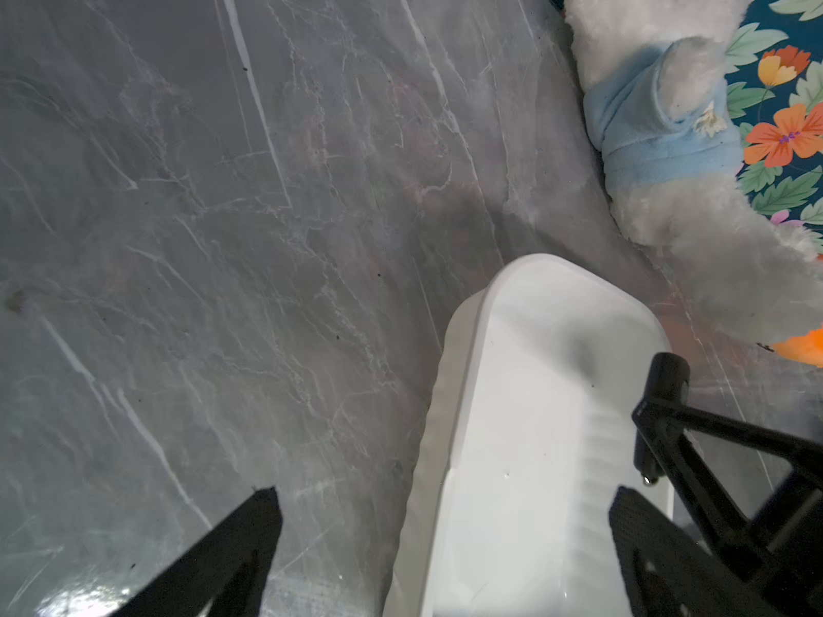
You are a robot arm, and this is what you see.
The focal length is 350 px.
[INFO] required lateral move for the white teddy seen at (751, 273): right
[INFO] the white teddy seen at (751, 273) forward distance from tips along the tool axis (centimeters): 14.8
